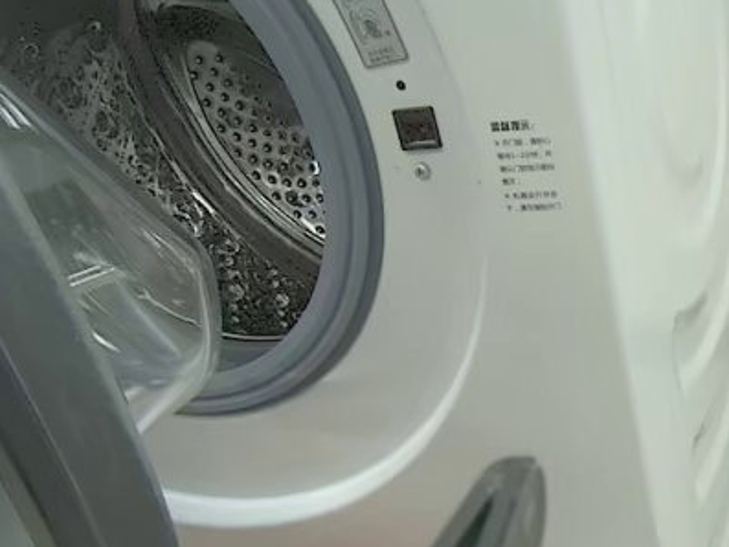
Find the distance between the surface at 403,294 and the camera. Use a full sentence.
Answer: Relative to the camera, the surface at 403,294 sits at a depth of 527mm.
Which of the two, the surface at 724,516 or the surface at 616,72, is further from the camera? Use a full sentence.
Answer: Of the surface at 724,516 and the surface at 616,72, the camera is farther from the surface at 724,516.
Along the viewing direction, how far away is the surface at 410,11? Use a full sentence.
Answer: From the viewpoint of this photo, the surface at 410,11 is 460mm away.
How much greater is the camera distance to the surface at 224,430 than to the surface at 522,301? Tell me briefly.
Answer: Depth-wise, the surface at 224,430 exceeds the surface at 522,301 by 142mm.
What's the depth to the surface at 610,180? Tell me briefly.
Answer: From the lens, the surface at 610,180 is about 443mm away.
